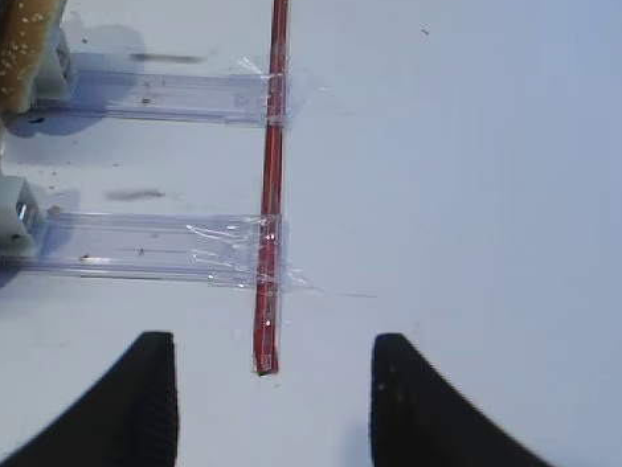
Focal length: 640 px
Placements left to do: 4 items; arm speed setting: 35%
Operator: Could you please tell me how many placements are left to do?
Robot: 4 items left
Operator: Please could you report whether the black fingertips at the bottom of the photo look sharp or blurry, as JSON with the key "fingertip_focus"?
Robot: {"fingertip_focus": "blurry"}
Operator: From the camera's point of view, which is nearer: the spot at x=5, y=25 or the red stick at x=275, y=143?
Robot: The spot at x=5, y=25.
Operator: Does the gap between the lens and the spot at pixel x=101, y=291 exceed 5.3 inches? (yes/no)
Robot: Yes.
Operator: What is the depth value of the spot at pixel x=612, y=429?
Robot: 11.7 inches.
Operator: nearer the camera? the spot at pixel x=543, y=58 or the spot at pixel x=37, y=188
Robot: The spot at pixel x=37, y=188.
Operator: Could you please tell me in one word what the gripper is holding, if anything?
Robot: Nothing
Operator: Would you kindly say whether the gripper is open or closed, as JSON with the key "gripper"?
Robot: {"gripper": "open"}
